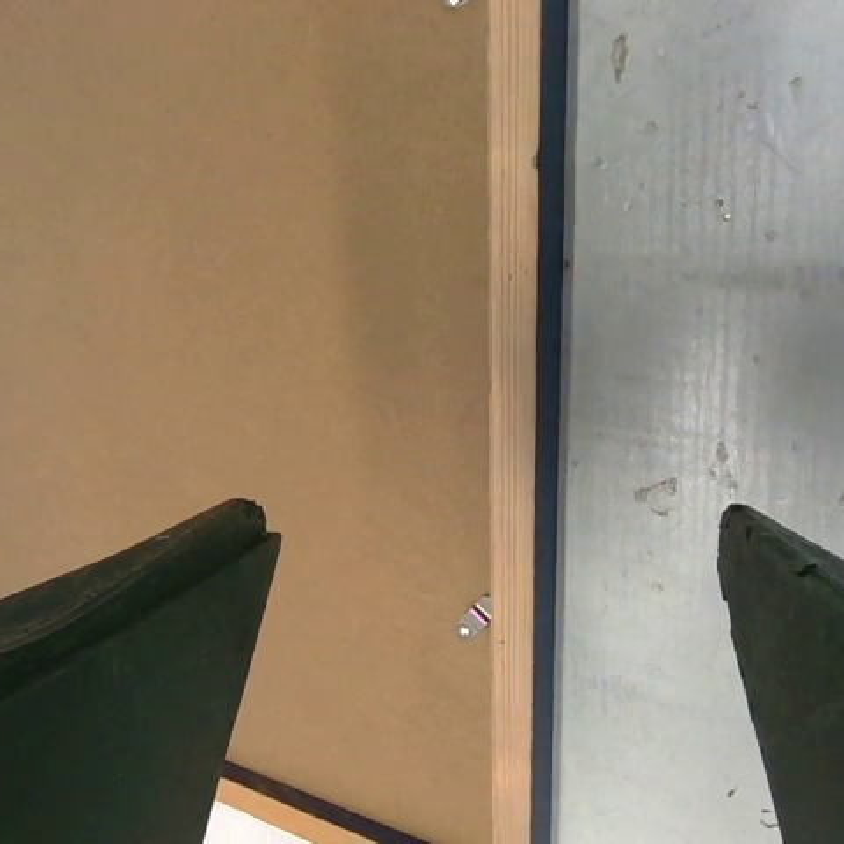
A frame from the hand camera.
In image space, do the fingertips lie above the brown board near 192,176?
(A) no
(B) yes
(A) no
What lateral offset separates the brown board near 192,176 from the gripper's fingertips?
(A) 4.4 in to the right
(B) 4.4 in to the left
(B) 4.4 in to the left
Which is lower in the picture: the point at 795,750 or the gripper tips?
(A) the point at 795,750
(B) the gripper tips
(A) the point at 795,750
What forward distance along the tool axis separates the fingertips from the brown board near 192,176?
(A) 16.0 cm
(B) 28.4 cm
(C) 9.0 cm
(A) 16.0 cm
